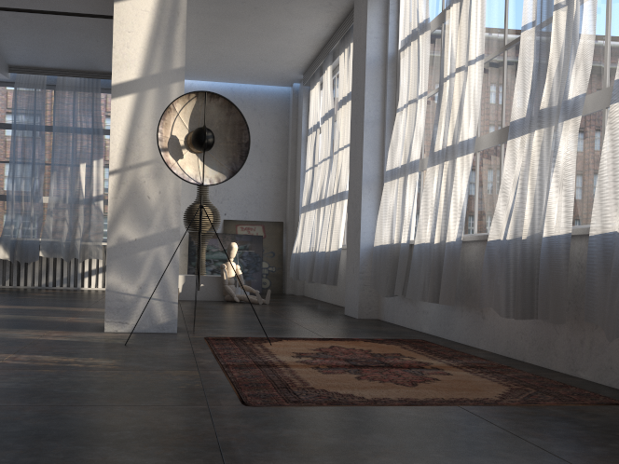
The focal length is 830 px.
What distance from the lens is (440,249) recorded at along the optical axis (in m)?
6.63

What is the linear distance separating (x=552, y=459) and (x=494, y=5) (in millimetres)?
4700

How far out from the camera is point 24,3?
1124 cm

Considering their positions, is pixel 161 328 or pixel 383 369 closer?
pixel 383 369

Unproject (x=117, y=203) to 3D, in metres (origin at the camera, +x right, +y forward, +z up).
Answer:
(-1.57, 6.79, 0.23)

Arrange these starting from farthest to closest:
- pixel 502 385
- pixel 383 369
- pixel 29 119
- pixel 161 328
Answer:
pixel 29 119, pixel 161 328, pixel 383 369, pixel 502 385

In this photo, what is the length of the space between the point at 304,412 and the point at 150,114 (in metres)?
4.09

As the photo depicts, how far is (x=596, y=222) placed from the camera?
4.19 meters

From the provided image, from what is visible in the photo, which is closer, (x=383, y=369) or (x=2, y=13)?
(x=383, y=369)

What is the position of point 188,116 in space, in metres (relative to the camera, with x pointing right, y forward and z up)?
(-0.94, 6.49, 0.90)

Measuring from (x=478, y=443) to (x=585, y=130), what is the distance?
9.07 feet

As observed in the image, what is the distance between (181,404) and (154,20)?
4272mm

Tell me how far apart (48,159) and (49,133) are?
48cm

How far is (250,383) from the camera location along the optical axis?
411 cm

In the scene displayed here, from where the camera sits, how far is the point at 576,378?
4.66 m

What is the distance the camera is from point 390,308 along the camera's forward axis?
8.79 meters

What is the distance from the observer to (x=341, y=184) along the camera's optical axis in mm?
11193

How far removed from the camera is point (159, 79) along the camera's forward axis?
22.6ft

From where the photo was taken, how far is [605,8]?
4855 millimetres

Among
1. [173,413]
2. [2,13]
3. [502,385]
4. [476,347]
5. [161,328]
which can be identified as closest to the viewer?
[173,413]

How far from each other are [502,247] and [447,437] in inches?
100

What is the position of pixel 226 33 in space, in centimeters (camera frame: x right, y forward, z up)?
(-123, 1235, 293)
